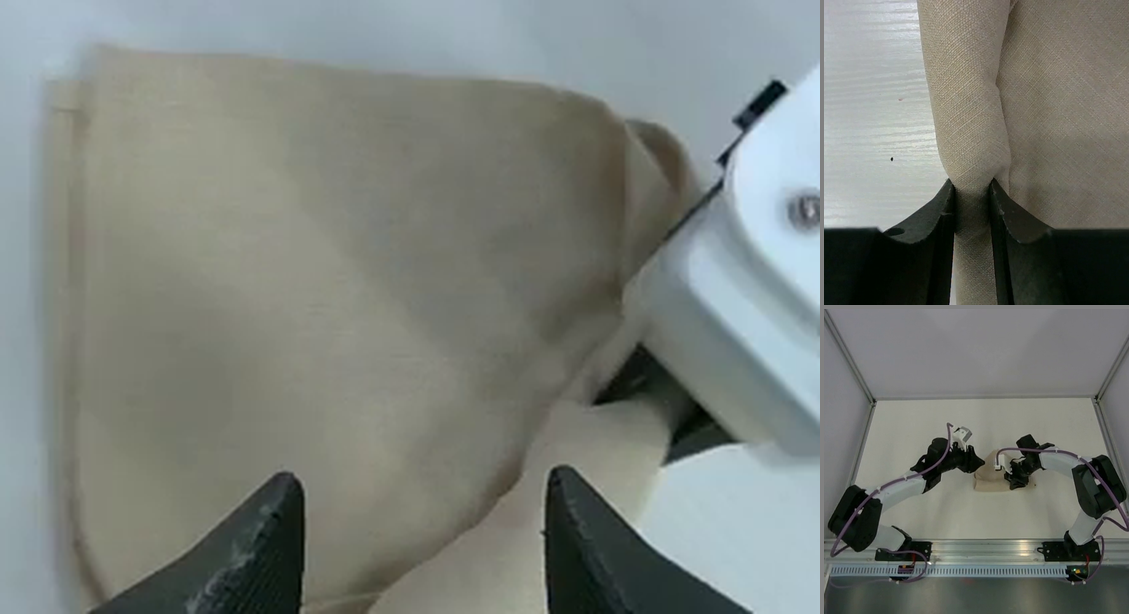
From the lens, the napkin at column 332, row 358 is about 0.301 m away.
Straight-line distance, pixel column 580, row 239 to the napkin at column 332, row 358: 0.099 m.
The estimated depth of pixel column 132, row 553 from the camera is 0.261 m.
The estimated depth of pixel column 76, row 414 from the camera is 0.269 m.
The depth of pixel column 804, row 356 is 0.147 m.
